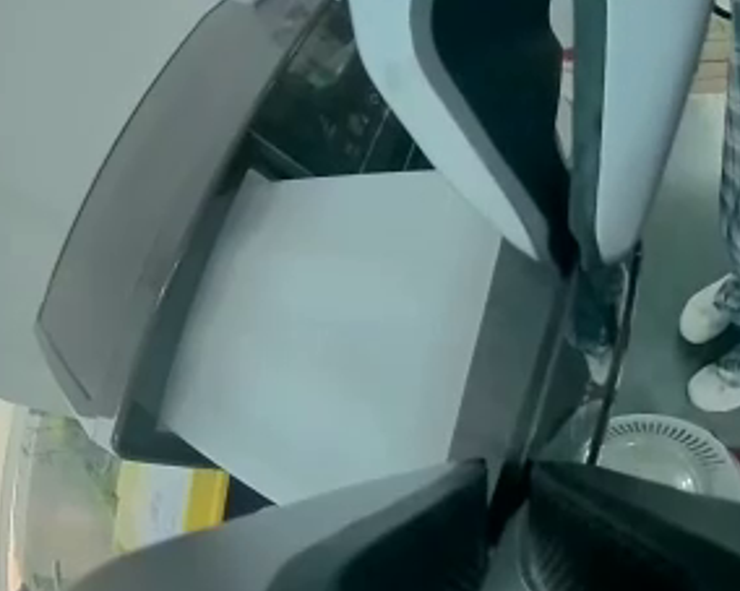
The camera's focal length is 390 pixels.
> Between the spot at pixel <201, 24> and the drawer @ <334, 334>, which is nearer the lens?
The drawer @ <334, 334> and the spot at pixel <201, 24> differ in depth, and the closer of them is the drawer @ <334, 334>.
> is the spot at pixel <261, 272> further away than 50 cm from cam
No
> Estimate depth: the spot at pixel <647, 376>. Report lengths in cm.
From the viewpoint of this photo, the spot at pixel <647, 376> is 75.5 cm away.
